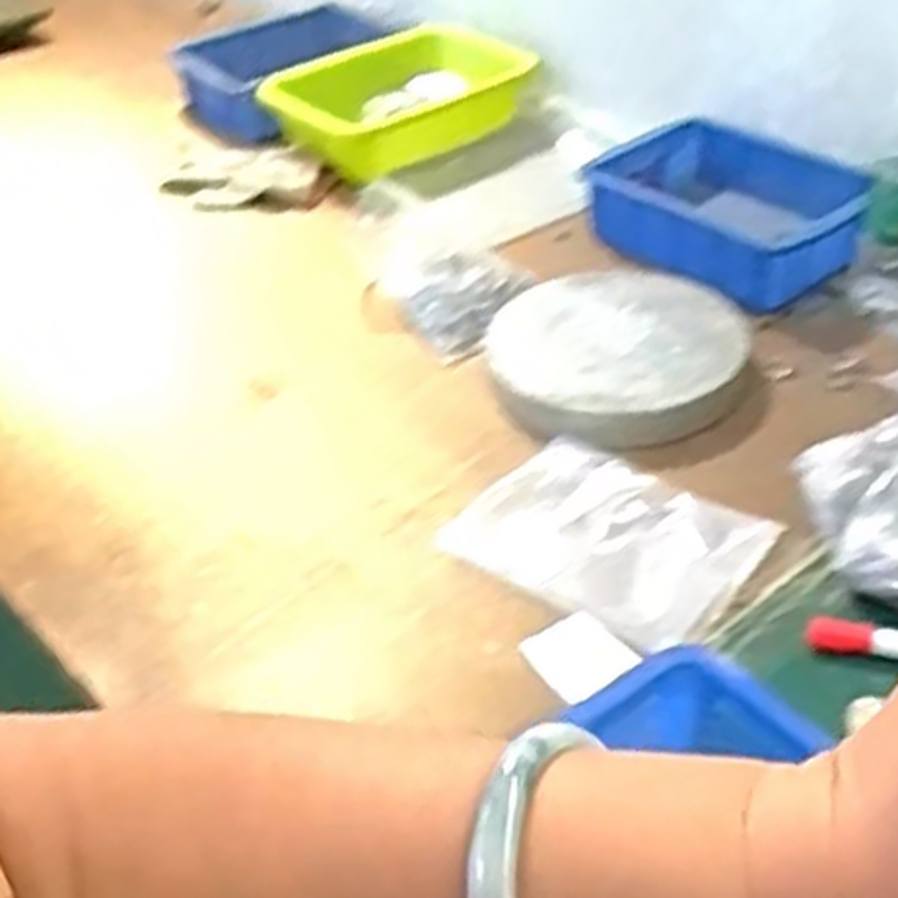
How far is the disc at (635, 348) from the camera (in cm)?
101.6
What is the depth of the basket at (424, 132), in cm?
139.1
